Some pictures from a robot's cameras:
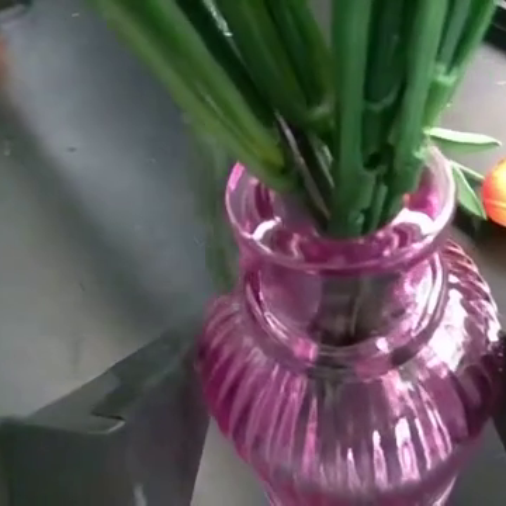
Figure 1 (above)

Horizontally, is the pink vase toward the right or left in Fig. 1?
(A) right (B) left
A
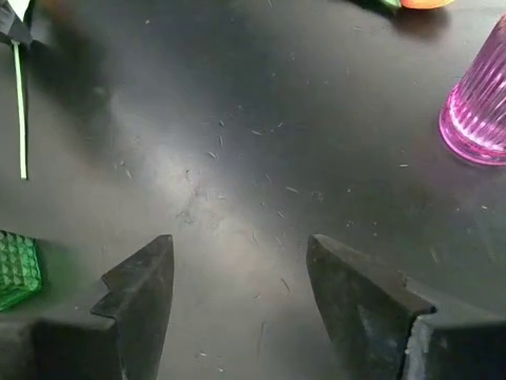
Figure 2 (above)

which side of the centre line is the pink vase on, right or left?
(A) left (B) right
B
